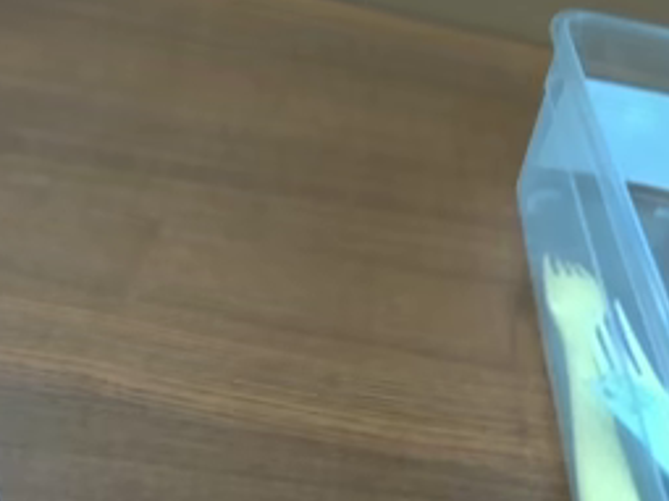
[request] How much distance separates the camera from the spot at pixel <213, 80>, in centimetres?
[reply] 49.2 centimetres
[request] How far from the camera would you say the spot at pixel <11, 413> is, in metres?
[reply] 0.300 metres
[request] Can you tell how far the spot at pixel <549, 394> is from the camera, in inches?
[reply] 13.7 inches
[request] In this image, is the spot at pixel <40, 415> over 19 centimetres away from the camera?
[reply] yep
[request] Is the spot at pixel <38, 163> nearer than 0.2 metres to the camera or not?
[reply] nope
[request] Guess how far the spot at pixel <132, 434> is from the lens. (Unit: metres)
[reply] 0.302 metres
